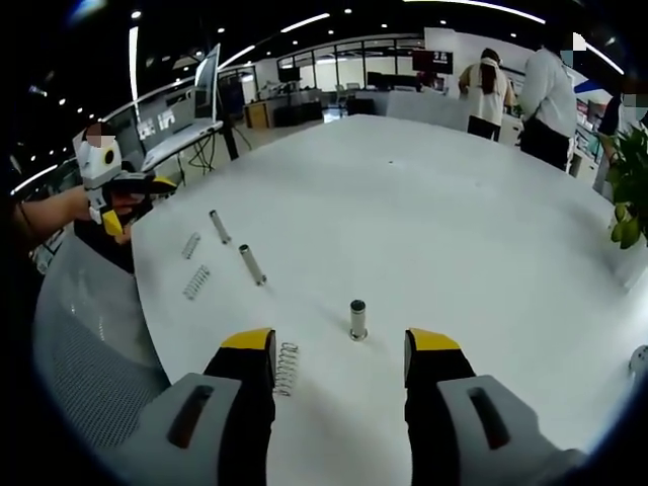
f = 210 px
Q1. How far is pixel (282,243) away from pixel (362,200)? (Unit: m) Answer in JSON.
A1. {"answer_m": 0.160}

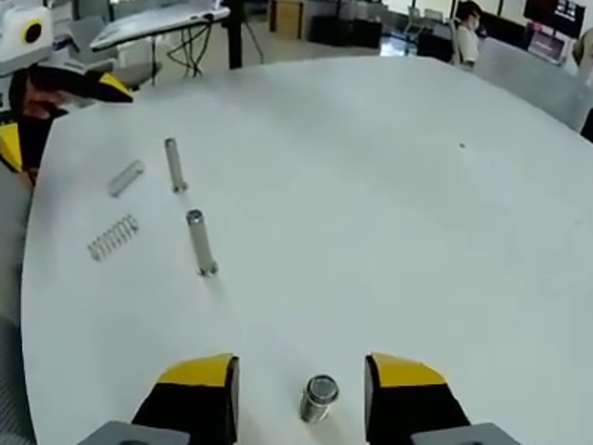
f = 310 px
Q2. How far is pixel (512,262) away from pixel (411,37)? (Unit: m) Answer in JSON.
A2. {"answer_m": 5.652}

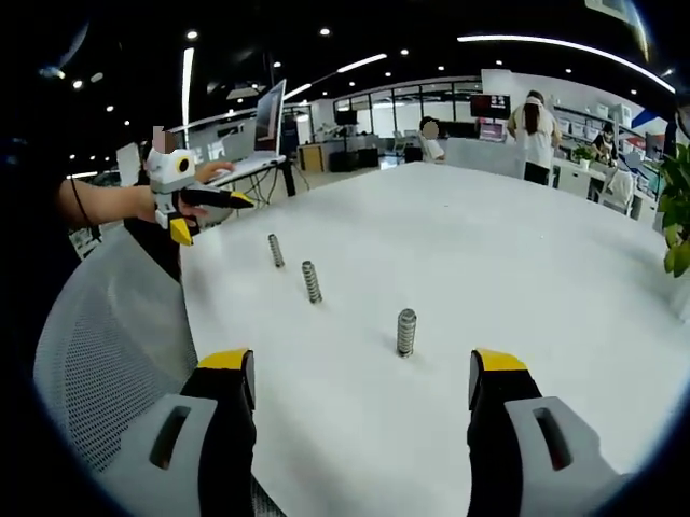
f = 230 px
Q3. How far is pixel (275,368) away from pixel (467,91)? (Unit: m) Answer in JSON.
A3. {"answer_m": 6.222}

